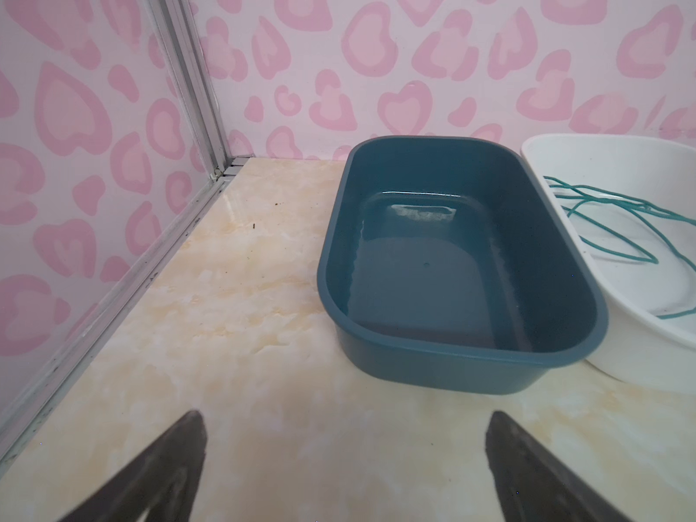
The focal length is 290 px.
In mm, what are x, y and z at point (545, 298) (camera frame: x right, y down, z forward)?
(138, 24, 208)

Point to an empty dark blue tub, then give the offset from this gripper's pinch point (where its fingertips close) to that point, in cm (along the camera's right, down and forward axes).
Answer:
(432, 368), offset (5.0, 0.5, 7.0)

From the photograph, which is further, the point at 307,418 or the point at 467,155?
the point at 467,155

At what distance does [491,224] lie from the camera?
30.4cm

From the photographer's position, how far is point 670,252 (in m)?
0.275

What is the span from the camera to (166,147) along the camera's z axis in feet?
1.267

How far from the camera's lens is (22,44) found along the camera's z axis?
232 millimetres

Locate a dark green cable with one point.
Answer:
(676, 252)

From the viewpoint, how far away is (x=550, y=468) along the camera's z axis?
68 mm

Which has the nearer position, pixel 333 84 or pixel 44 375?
pixel 44 375

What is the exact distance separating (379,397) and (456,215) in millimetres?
207

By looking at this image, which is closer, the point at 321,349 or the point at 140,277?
the point at 321,349

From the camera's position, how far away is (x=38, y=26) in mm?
241

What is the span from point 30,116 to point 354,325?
1.048 ft

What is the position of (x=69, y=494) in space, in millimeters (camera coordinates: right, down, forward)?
(-157, 124, 161)

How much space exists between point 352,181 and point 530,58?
278mm

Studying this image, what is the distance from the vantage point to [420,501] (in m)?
0.158

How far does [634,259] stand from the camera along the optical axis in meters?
0.255

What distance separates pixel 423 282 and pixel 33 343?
1.145 feet
